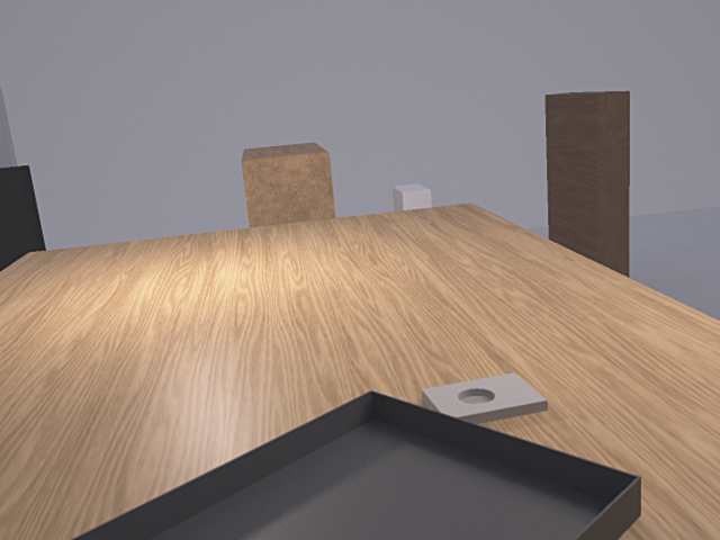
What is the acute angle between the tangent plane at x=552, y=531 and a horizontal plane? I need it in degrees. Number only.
0

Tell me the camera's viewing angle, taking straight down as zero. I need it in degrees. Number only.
76

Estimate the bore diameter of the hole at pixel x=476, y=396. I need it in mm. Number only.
33

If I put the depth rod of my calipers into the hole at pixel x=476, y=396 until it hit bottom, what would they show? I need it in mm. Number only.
7

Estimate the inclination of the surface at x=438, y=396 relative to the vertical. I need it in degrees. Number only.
89

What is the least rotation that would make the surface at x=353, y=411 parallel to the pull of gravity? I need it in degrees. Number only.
0

